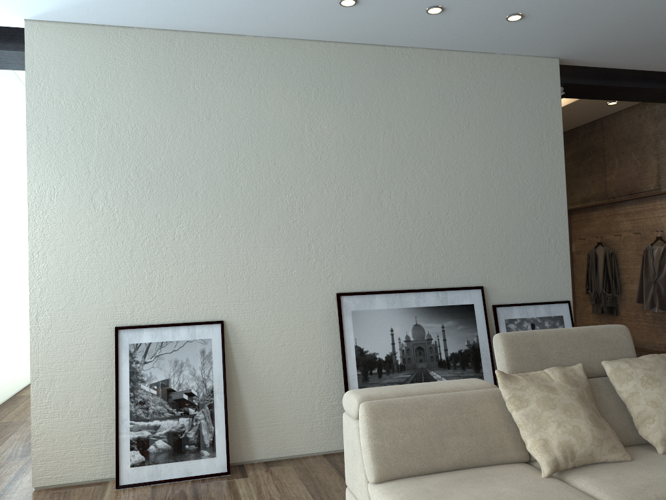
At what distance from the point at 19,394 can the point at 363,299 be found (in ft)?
16.0

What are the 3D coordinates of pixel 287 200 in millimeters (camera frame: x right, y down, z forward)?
(-324, -351, 4128)

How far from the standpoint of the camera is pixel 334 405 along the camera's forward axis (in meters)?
4.14

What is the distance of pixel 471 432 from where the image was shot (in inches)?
103

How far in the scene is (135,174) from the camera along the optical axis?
3.87 metres

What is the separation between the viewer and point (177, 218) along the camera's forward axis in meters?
3.92

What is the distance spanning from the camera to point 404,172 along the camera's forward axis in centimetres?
438

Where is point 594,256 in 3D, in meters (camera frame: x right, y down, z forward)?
(3.19, 0.08, 7.03)

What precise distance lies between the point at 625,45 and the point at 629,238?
272 cm

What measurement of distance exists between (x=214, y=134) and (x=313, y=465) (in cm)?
236

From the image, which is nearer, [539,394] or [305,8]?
[539,394]

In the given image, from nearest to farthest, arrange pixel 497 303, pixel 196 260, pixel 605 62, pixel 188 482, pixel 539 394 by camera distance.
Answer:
pixel 539 394 → pixel 188 482 → pixel 196 260 → pixel 497 303 → pixel 605 62

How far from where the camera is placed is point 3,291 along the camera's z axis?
725 centimetres

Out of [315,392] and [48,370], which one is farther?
[315,392]

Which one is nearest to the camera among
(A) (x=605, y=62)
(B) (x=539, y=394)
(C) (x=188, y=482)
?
(B) (x=539, y=394)

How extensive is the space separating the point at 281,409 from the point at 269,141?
1.90 meters

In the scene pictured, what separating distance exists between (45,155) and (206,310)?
56.6 inches

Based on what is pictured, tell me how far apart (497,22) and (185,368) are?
3208mm

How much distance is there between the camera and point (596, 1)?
12.4 feet

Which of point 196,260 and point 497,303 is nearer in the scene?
point 196,260

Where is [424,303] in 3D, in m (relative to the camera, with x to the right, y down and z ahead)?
(0.69, 0.40, 4.33)

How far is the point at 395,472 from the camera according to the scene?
2.47 meters

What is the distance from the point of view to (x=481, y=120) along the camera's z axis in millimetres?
4577
